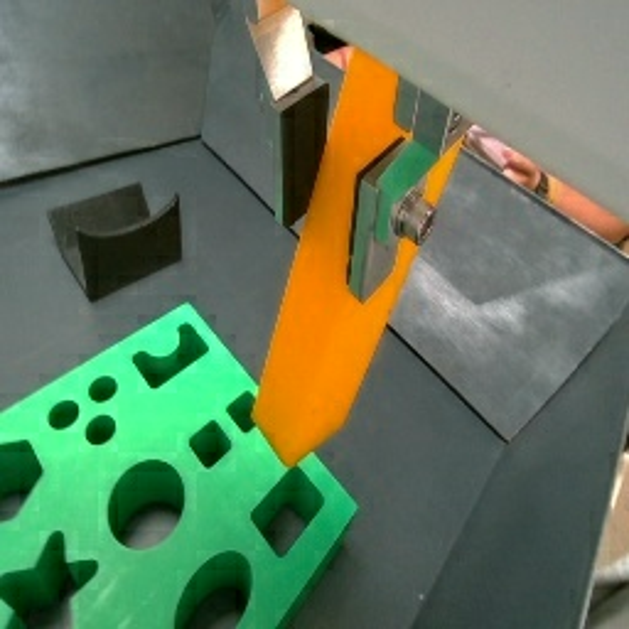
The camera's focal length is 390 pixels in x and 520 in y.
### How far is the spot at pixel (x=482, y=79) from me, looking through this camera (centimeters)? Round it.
6 centimeters

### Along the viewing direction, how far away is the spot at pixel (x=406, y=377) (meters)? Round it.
0.47 meters

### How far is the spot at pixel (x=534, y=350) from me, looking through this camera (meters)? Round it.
0.44 meters

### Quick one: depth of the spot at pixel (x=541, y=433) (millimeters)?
383 millimeters

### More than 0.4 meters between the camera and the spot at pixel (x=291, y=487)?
no

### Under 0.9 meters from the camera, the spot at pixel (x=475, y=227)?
yes

